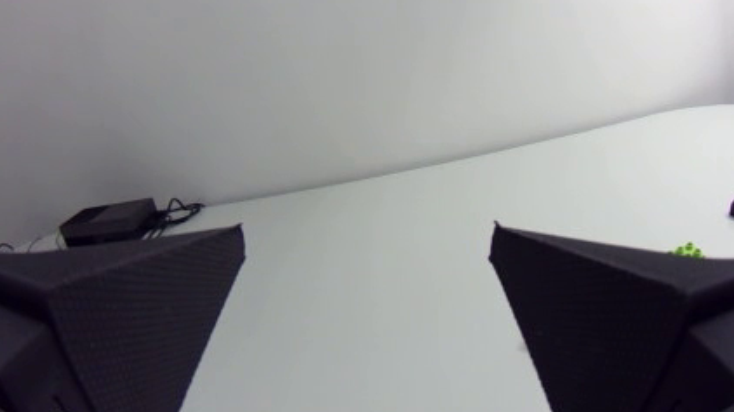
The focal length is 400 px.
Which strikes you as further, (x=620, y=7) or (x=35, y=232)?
(x=35, y=232)

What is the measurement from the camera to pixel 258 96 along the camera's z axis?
75.2 centimetres

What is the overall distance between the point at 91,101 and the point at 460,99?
0.839 meters

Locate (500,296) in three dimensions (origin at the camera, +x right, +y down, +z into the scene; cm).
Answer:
(14.2, 10.2, 40.6)

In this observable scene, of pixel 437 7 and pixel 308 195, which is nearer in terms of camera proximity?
pixel 437 7

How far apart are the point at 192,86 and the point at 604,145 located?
33.95 inches

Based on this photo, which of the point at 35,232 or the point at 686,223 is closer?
the point at 686,223

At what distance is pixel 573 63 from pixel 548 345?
0.837 m

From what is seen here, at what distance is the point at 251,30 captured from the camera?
69.1 centimetres

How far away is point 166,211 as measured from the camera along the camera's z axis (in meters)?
0.801

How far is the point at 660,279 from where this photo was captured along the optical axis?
2.13 inches

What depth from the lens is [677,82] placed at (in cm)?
76.0

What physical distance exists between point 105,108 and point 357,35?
0.603 m

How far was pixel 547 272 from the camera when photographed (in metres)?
0.091

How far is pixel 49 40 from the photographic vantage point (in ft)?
2.161

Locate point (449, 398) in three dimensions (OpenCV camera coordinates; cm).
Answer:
(6.8, 16.6, 30.1)

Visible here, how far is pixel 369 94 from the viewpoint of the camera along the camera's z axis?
0.759 m

